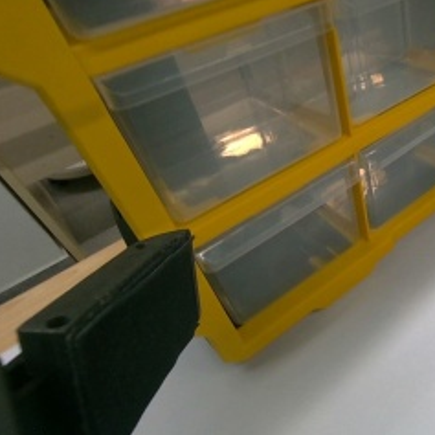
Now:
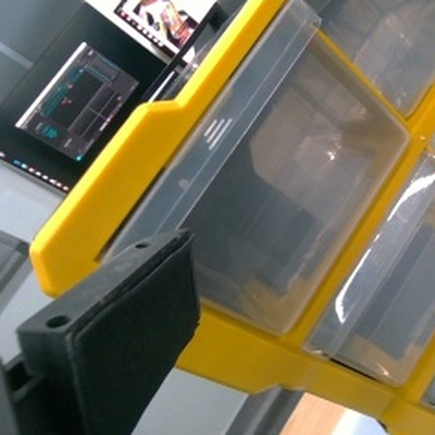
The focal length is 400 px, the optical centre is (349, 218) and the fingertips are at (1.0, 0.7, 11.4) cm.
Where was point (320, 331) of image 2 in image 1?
[122, 75]
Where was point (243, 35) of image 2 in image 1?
out of view
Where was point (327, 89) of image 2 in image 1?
out of view
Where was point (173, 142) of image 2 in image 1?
out of view
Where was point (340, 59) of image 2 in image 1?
out of view
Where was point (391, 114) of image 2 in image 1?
out of view
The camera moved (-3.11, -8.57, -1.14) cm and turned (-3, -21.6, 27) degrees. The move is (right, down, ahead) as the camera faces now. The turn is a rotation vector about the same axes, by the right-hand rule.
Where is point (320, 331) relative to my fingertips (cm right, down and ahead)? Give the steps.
In image 1: (122, 75)
Lens distortion: small
Corrected for the turn = (122, 75) rotated by (3, 21.6, -27) degrees = (249, 146)
Disparity in y = 146 − 331 = -185 px
Pixels from centre = 146 − 218 = -72 px
Depth = (focal length × move down − pixels from centre × move ahead) / disparity = (400 × (-8.57) − (-72) × (-1.14)) / (-185) = (-3428 − 82.08) / (-185) = -3510.08 / (-185) = 19.0 cm
Right of the camera = (x − centre x) × depth / focal length = (320 − 349) × 19.0 / 400 = -1.4 cm
Down from the camera = (y − centre y) × depth / focal length = (331 − 218) × 19.0 / 400 = 5.4 cm
Offset = (right, down, depth) − fingertips = (-1.4, 5.4, 19.0) − (1.0, 0.7, 11.4) = (-2.4, 4.7, 7.6) cm
Would closing now pinch that exact spot? no
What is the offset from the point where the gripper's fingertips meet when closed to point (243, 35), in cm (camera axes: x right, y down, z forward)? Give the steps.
In image 1: out of view, so can't triangulate
Estimated depth ≈ 14.4 cm
Right of the camera = (x − centre x) × depth / focal length = (243 − 349) × 14.4 / 400 = -3.8 cm
Down from the camera = (y − centre y) × depth / focal length = (35 − 218) × 14.4 / 400 = -6.6 cm
Offset = (right, down, depth) − fingertips = (-3.8, -6.6, 14.4) − (1.0, 0.7, 11.4) = (-4.8, -7.3, 3.0) cm
Would closing now pinch that exact spot? no
